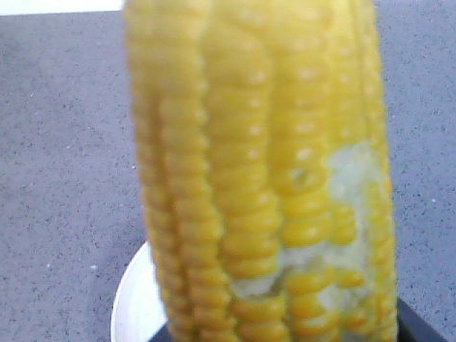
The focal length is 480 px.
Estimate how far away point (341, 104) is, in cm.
7.6
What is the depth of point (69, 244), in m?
0.435
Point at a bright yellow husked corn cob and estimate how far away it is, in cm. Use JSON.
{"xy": [258, 108], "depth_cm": 7.1}
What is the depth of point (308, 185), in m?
0.077
